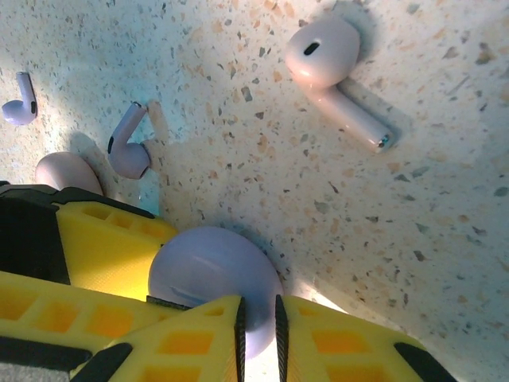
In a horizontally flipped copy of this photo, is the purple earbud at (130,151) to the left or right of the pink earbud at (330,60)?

Right

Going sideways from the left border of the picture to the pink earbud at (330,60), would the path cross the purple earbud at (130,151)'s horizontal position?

Yes

